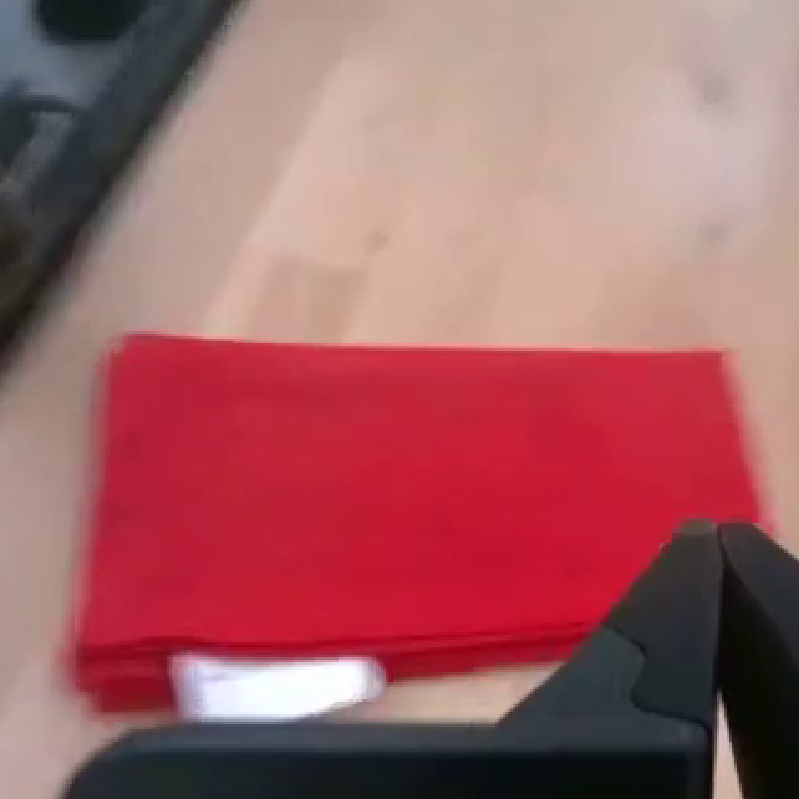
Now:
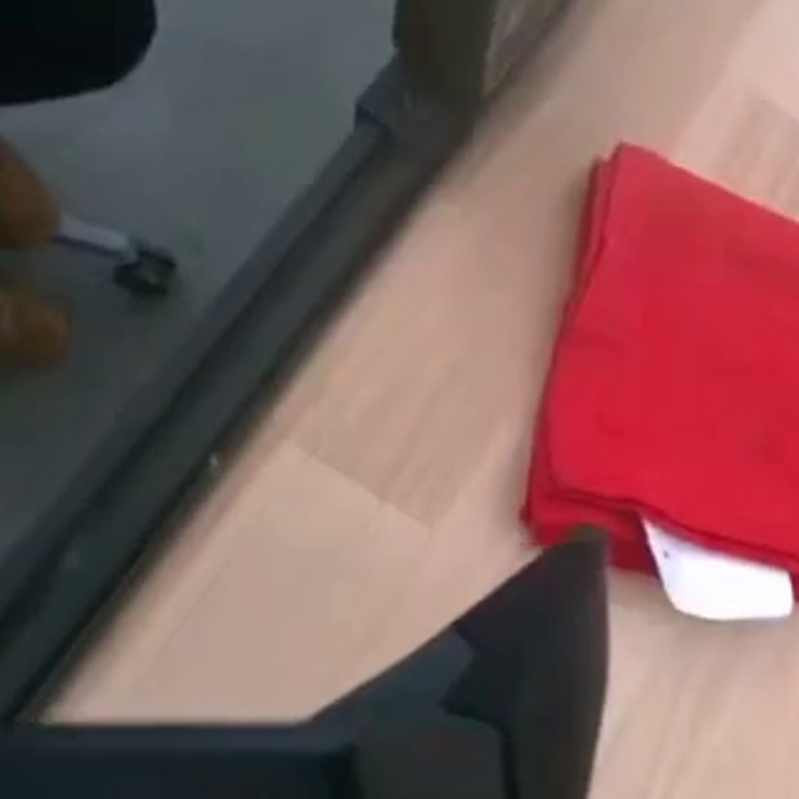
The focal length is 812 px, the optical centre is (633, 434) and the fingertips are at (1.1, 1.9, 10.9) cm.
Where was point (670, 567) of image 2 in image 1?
[224, 687]
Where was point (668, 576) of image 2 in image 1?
[217, 696]
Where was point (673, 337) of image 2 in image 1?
[209, 484]
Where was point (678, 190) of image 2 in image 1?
[197, 358]
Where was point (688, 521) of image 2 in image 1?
[240, 641]
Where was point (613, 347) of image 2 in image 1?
[135, 514]
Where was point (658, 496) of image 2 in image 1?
[208, 629]
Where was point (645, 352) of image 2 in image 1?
[180, 506]
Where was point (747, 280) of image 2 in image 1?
[286, 411]
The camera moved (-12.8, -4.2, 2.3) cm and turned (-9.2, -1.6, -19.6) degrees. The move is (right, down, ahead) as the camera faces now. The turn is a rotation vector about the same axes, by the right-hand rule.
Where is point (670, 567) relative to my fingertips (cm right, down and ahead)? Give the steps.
Match in image 1: (224, 687)
Lens distortion: small
Without the rotation = (224, 687) rotated by (9.2, 1.6, 19.6) degrees = (223, 409)
Disparity in x = 223 - 670 = -447 px
Pixels from centre = 223 - 633 = -410 px
Depth = (focal length · move right - pixels from centre · move ahead) / disparity = (812 · (-12.8) - (-410) · 2.3) / (-447) = (-10393.6 - (-943)) / (-447) = -9450.6 / (-447) = 21.1 cm
Right of the camera = (x - centre x) · depth / focal length = (670 - 633) · 21.1 / 812 = 1.0 cm
Down from the camera = (y - centre y) · depth / focal length = (567 - 434) · 21.1 / 812 = 3.5 cm
From the fingertips = (right, down, depth) - fingertips = (1.0, 3.5, 21.1) - (1.1, 1.9, 10.9) = (-0.1, 1.6, 10.2) cm
Between the fingers? no
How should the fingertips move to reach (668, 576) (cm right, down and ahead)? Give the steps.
Match in image 1: (217, 696)
Lens distortion: small
Without the rotation = (217, 696) rotated by (9.2, 1.6, 19.6) degrees = (215, 415)
Disparity in x = 215 - 668 = -453 px
Pixels from centre = 215 - 633 = -418 px
Depth = (focal length · move right - pixels from centre · move ahead) / disparity = (812 · (-12.8) - (-418) · 2.3) / (-453) = (-10393.6 - (-961.4)) / (-453) = -9432.2 / (-453) = 20.8 cm
Right of the camera = (x - centre x) · depth / focal length = (668 - 633) · 20.8 / 812 = 0.9 cm
Down from the camera = (y - centre y) · depth / focal length = (576 - 434) · 20.8 / 812 = 3.6 cm
From the fingertips = (right, down, depth) - fingertips = (0.9, 3.6, 20.8) - (1.1, 1.9, 10.9) = (-0.2, 1.7, 9.9) cm
Between the fingers? no
